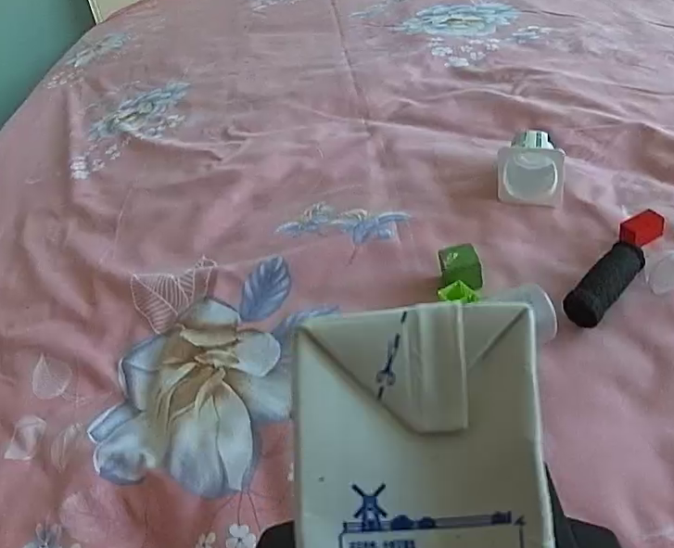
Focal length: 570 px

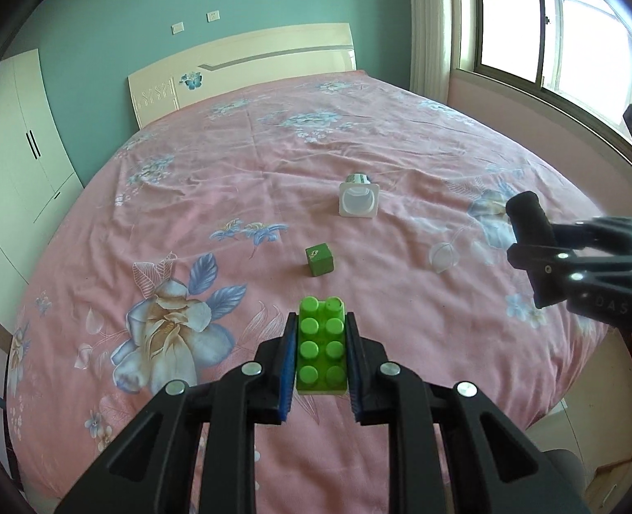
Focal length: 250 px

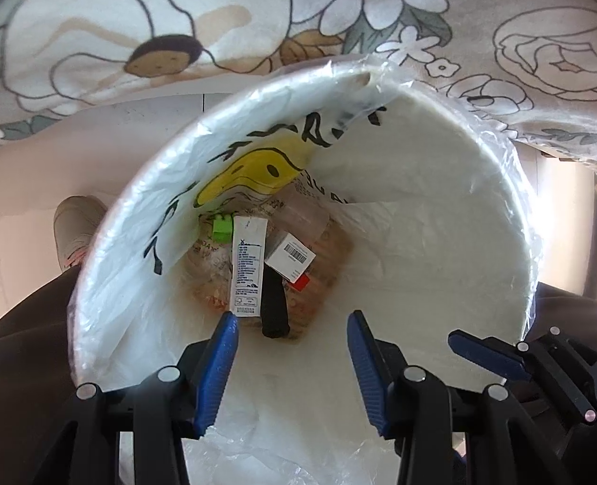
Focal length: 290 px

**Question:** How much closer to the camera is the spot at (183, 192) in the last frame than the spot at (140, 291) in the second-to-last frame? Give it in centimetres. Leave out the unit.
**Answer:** 21.0

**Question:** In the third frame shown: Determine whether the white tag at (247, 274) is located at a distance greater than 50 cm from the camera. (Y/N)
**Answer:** N

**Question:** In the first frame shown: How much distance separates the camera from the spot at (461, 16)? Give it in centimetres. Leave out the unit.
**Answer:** 95.9

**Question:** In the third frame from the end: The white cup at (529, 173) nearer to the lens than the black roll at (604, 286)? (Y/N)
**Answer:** N

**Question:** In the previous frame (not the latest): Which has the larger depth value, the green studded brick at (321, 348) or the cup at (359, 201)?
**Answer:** cup

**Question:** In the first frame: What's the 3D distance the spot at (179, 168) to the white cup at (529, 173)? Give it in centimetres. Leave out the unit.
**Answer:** 46.6

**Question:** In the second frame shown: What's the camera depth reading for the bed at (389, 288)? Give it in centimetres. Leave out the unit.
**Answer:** 31.3

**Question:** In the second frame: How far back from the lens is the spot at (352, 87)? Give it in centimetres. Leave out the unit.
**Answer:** 119.6

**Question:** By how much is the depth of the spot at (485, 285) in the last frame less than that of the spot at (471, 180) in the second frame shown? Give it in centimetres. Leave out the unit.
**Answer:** 28.2

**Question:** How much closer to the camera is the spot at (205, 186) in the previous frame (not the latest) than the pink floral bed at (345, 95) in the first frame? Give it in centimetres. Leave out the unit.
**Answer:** 25.0

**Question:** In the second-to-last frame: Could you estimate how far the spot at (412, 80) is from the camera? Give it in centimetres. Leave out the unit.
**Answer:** 168.8

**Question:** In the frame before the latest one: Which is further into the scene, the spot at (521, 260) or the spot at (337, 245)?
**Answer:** spot at (337, 245)

